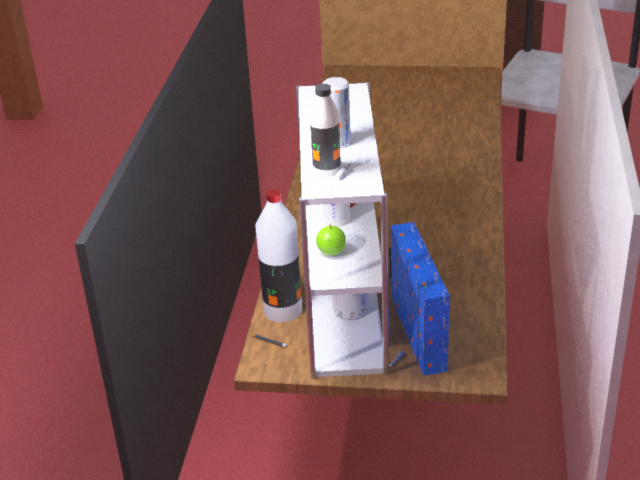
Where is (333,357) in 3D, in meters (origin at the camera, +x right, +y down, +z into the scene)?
(0.029, 0.248, 2.249)

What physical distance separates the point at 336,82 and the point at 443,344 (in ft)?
1.880

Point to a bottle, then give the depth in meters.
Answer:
[325,133], 1.985 meters

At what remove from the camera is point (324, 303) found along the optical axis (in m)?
2.406

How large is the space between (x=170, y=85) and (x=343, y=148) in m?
0.681

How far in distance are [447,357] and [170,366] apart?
32.72 inches

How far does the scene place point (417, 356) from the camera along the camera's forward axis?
2.243m

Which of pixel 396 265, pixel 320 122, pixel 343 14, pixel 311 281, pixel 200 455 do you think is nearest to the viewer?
pixel 320 122

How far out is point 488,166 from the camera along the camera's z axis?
9.530ft

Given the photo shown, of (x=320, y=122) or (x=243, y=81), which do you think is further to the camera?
(x=243, y=81)

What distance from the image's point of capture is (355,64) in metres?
3.477

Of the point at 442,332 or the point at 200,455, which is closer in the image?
the point at 442,332

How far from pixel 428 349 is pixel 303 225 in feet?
1.294

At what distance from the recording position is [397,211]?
2737 mm

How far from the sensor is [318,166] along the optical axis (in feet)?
6.659

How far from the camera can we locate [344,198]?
1980mm

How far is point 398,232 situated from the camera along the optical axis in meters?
2.300

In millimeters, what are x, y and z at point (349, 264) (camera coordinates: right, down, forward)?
(60, 50, 2162)
